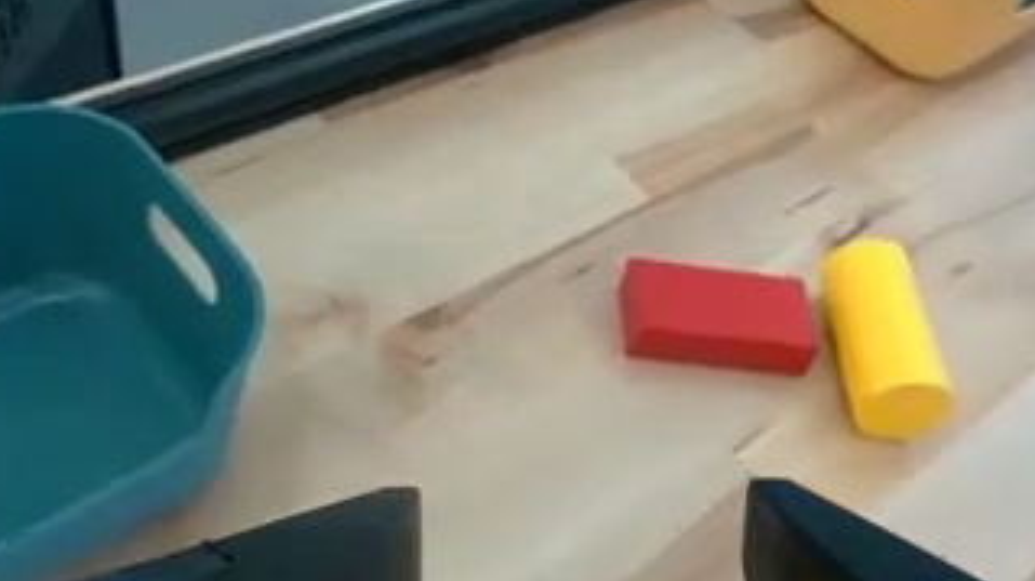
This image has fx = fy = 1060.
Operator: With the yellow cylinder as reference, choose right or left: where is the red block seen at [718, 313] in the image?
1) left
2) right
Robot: 1
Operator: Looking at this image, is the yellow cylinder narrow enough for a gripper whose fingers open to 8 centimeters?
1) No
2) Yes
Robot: 2
